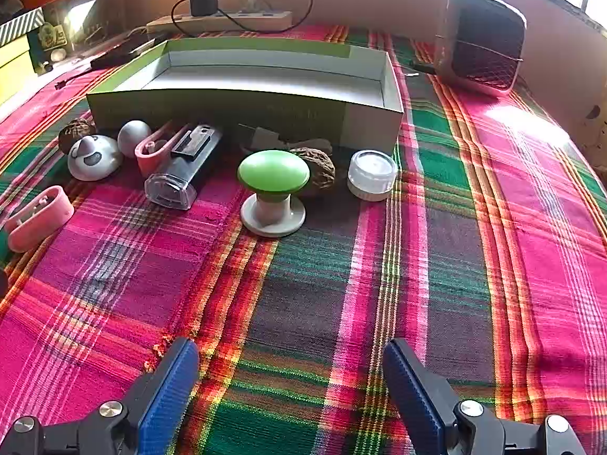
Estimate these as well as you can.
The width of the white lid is 2.7cm.
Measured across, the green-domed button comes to 3.3cm.
